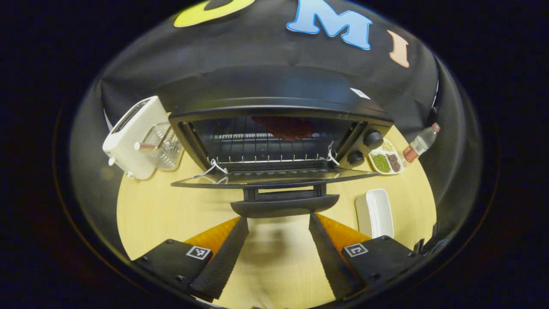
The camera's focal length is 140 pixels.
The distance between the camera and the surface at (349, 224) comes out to 8.7 inches.
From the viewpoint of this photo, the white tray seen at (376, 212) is 9.0 inches away.
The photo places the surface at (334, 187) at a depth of 10.8 inches.
